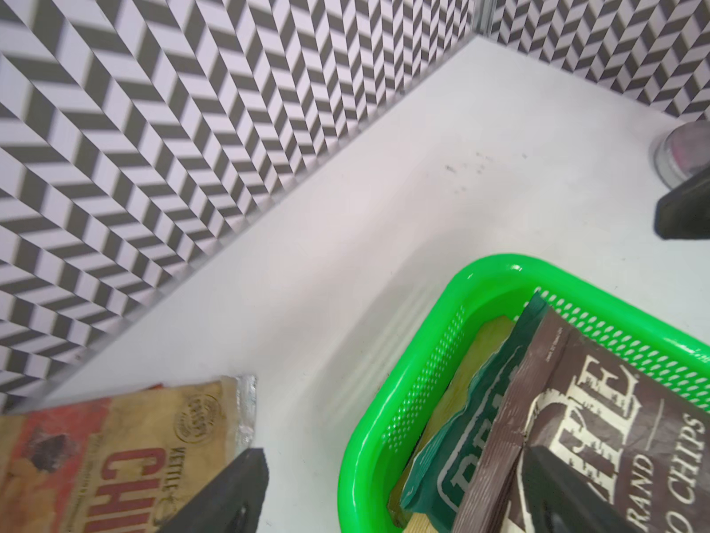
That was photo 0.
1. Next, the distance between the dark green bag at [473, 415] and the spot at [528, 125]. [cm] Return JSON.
{"result_cm": 45.5}
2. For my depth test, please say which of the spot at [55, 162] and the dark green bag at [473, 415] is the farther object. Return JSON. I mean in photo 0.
{"result": "spot at [55, 162]"}
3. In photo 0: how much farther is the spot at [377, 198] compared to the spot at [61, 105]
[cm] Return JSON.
{"result_cm": 16.6}
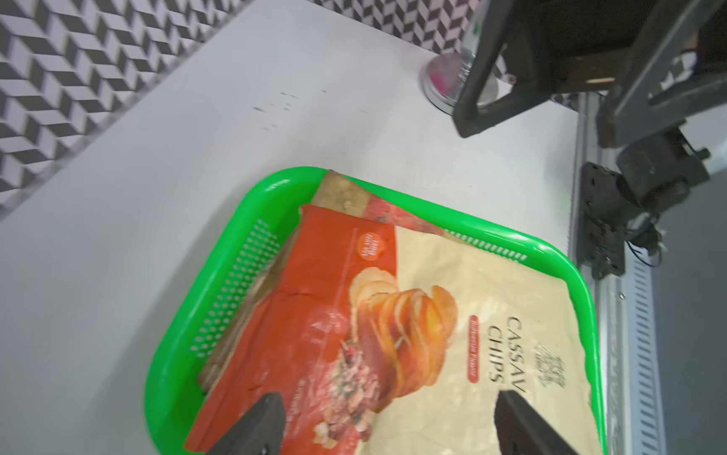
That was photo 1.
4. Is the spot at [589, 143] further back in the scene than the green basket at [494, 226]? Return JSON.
{"result": true}
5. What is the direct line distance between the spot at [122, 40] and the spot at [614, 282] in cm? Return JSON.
{"result_cm": 79.6}
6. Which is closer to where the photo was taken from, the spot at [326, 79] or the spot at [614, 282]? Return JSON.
{"result": "spot at [614, 282]"}
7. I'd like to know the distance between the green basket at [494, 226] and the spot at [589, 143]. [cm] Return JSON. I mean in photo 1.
{"result_cm": 37.7}
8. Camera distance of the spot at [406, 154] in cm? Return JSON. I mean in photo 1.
{"result_cm": 46.3}
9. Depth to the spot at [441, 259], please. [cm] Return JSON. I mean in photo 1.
{"result_cm": 26.5}
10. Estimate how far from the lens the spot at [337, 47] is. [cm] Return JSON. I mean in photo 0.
{"result_cm": 42.7}
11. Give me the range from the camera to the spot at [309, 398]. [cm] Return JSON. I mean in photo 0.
{"result_cm": 32.4}
